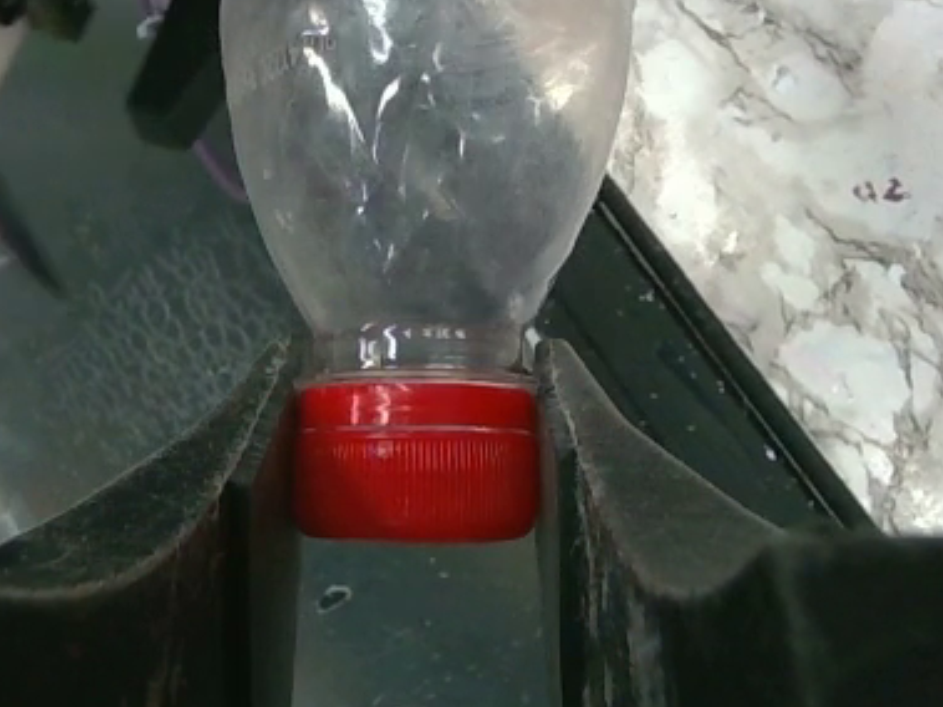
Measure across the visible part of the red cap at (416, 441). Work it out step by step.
Physical size ≈ 1.9 cm
Opposite edges: (416, 382), (416, 541)
Size in the image = 541 - 382 = 159 px
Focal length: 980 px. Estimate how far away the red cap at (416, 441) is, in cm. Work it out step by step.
Distance from the camera = focal length * physical size / size in the image = 980 * 1.9 / 159 = 11.7 cm
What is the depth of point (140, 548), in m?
0.073
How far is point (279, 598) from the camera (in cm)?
11.0
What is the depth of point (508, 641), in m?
0.494
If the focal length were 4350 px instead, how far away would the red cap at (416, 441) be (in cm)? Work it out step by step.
Distance from the camera = focal length * physical size / size in the image = 4350 * 1.9 / 159 = 52.0 cm
